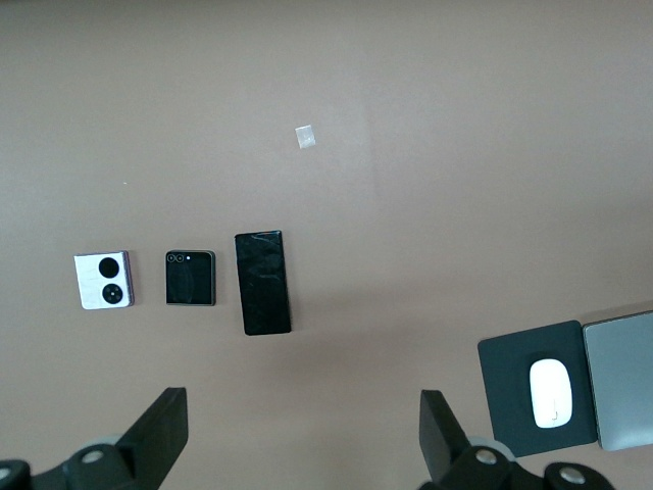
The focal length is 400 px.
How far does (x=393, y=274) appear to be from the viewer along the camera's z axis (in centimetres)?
60.2

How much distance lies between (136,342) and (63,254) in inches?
6.85

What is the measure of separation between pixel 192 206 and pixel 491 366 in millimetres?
522

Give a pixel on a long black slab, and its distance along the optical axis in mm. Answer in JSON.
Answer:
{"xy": [262, 282], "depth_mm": 598}

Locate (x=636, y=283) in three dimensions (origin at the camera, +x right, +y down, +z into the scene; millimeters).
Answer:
(469, 52, 600)

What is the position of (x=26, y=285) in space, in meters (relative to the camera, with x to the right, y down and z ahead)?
(-0.472, 0.056, 0.609)

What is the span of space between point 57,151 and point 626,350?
0.92m

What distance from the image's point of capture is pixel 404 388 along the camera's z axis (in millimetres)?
623

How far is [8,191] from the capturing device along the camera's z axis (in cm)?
59.1

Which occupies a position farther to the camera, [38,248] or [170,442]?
[38,248]

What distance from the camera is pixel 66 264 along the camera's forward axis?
605 millimetres

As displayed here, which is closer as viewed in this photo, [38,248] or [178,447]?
[178,447]

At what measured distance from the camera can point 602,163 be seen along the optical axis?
22.82 inches

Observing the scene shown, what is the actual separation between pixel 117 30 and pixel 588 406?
35.87 inches

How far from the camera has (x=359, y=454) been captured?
63.6cm

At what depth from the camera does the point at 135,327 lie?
61.6cm

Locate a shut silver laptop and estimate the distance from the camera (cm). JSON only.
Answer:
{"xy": [622, 377], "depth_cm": 61.1}

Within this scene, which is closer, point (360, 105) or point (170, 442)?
point (170, 442)

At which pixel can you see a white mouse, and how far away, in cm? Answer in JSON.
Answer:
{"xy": [550, 393], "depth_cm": 61.0}

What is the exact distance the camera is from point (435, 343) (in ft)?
2.01
